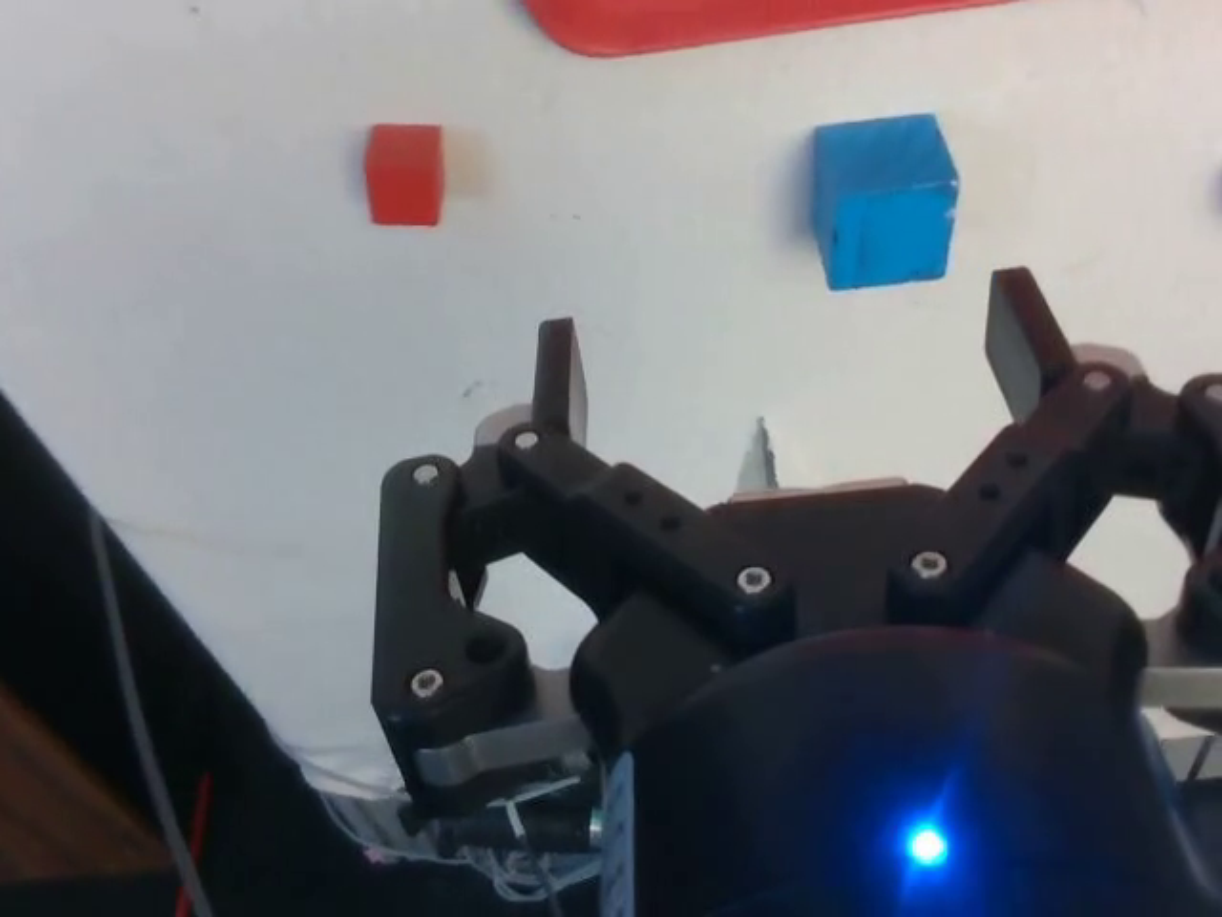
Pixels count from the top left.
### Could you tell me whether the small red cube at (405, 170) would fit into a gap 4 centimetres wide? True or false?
True

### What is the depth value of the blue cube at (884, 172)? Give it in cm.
Depth: 46.0 centimetres.

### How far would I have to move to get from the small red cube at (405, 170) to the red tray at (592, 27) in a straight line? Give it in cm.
That's roughly 9.2 centimetres.

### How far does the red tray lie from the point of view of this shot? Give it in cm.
About 43.4 centimetres from the camera.

